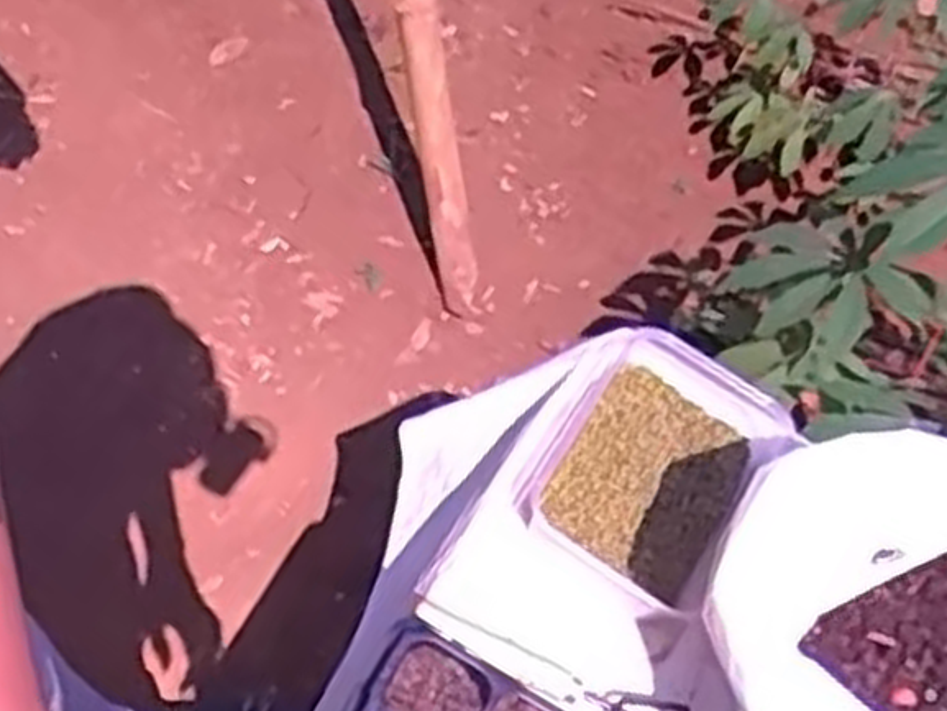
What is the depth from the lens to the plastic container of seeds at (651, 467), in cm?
77.1
